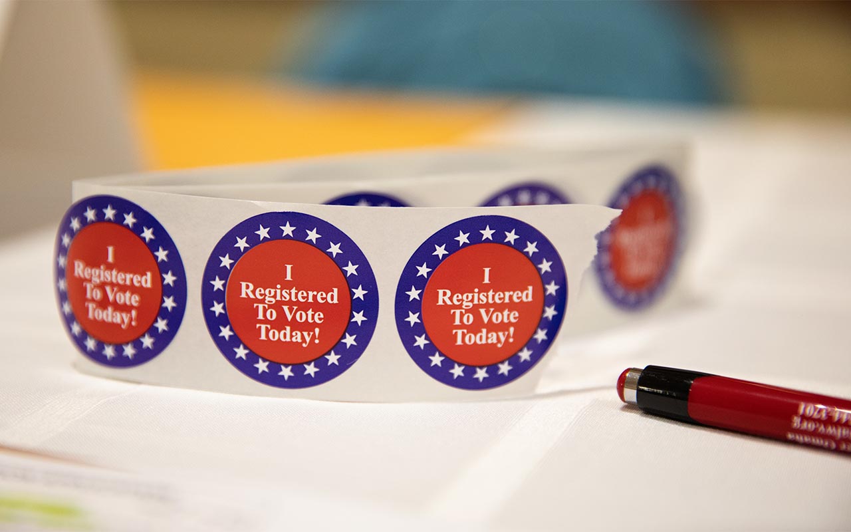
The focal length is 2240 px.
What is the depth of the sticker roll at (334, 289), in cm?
60.6
